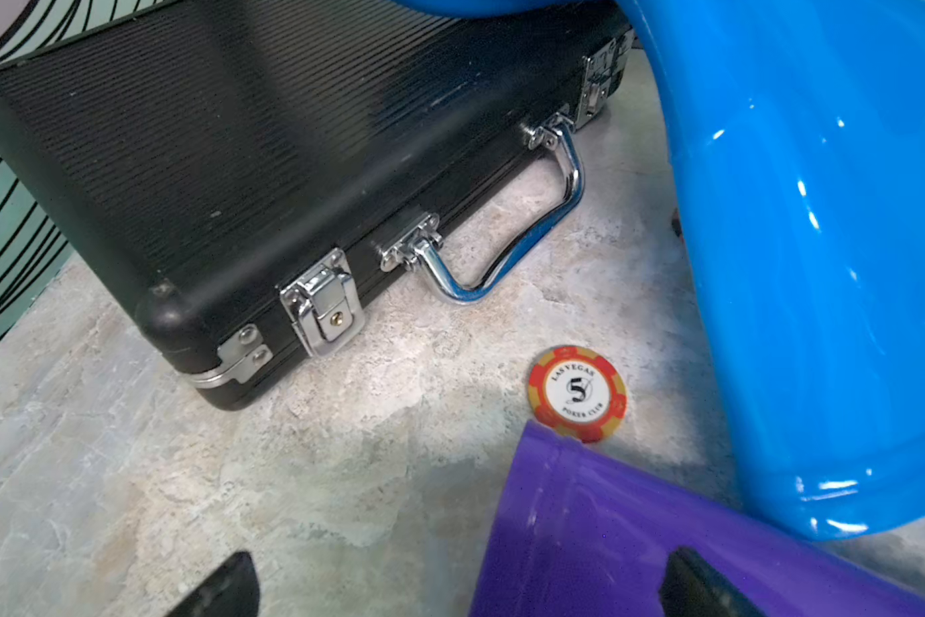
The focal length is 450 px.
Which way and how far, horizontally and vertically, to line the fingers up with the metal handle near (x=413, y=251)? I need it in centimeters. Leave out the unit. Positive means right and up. (-2.0, 2.0)
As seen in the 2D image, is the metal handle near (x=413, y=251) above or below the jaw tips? above
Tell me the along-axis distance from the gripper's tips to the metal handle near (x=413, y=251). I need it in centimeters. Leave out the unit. 11.9
